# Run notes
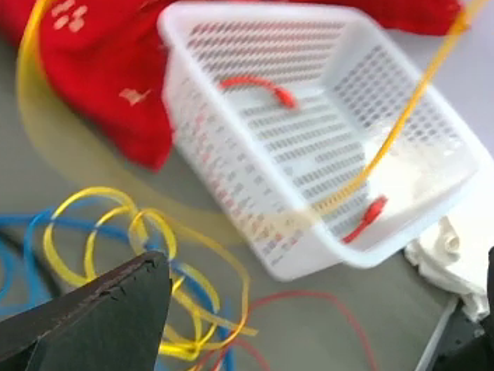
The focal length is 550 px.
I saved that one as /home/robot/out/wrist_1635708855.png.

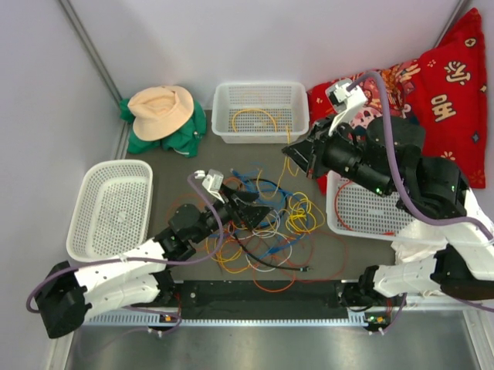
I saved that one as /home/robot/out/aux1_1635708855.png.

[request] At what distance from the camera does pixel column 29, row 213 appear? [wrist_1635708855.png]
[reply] 39.4 centimeters.
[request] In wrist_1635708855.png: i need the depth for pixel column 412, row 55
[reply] 72.4 centimeters.
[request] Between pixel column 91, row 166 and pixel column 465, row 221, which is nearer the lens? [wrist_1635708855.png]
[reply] Pixel column 91, row 166.
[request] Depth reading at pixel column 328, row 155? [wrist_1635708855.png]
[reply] 62.3 centimeters.
